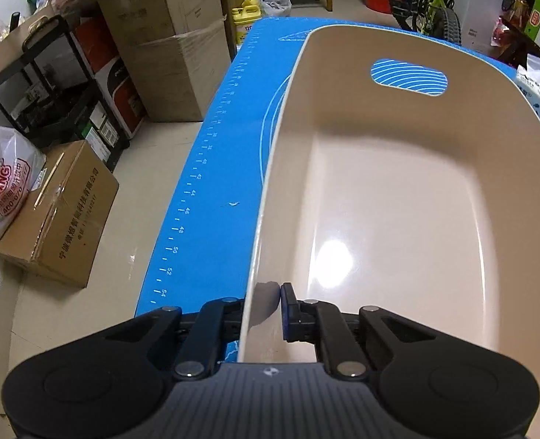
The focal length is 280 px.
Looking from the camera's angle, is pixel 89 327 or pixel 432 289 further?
pixel 89 327

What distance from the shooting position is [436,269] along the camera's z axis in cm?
19.9

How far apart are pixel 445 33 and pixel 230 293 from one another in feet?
2.36

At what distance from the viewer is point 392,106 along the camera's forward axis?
0.24 meters

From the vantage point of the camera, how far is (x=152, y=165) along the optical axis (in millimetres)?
894

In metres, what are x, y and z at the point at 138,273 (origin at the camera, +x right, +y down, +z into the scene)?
(-0.366, 0.149, 0.696)

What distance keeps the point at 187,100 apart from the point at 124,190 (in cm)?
38.6

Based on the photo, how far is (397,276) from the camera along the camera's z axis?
0.20m

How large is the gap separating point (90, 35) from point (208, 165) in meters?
0.80

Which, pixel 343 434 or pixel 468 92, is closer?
pixel 343 434

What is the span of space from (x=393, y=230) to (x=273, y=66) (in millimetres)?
283

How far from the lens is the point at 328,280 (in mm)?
204

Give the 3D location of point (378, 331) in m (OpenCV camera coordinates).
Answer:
(0.032, 0.033, 0.073)

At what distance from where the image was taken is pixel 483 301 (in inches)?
7.06

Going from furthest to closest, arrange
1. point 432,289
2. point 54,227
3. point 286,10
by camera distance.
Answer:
point 286,10, point 54,227, point 432,289

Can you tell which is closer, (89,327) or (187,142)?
(89,327)

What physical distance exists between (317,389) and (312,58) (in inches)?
8.46

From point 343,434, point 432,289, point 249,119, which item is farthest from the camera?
point 249,119

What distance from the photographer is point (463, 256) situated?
0.20m

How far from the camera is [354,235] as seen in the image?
220mm

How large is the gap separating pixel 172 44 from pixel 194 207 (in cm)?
71.5

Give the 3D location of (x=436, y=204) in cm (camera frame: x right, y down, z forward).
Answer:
(15.9, -1.4, 22.9)

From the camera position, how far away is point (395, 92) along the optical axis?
23.1 cm
